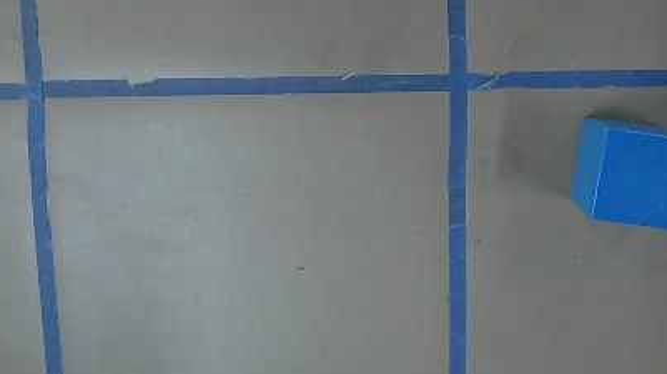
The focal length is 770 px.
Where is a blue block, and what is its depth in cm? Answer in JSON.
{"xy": [634, 172], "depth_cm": 39.5}
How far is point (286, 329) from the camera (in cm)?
46.5
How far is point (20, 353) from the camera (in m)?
0.47
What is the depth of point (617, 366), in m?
0.46
